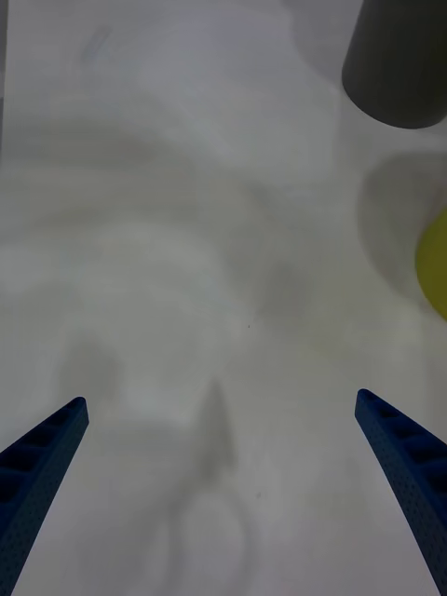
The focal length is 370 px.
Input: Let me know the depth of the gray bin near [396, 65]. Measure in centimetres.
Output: Close to 43.1 centimetres.
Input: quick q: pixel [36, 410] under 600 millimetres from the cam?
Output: yes
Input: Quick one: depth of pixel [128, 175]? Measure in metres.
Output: 0.399 metres from the camera.
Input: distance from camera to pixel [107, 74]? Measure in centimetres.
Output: It's about 46.1 centimetres away.
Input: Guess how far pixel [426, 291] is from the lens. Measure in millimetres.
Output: I'd estimate 390 millimetres.
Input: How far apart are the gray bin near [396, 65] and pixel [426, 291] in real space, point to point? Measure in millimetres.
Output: It's about 273 millimetres.
